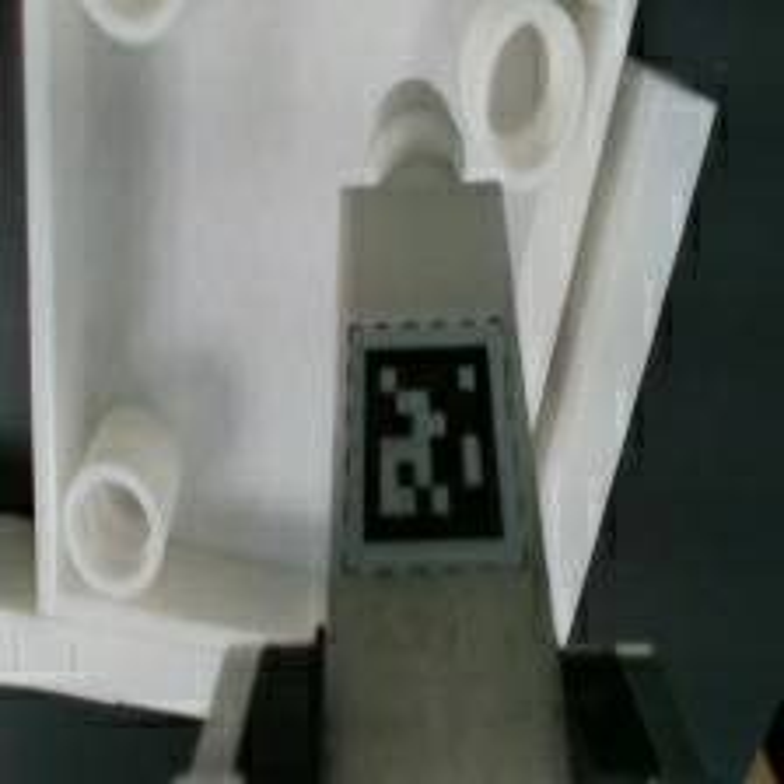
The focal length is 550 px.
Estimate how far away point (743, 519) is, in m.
0.255
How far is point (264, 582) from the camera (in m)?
0.228
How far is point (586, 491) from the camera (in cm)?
20.3
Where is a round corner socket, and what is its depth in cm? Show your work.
Position in the image: (526, 152)
Edge pixels: (463, 96), (582, 96)
Size in the image = 582 - 463 = 119 px
Real size ≈ 3.8 cm
Depth = focal length · real size / size in the image = 550 · 3.8 / 119 = 17.6 cm
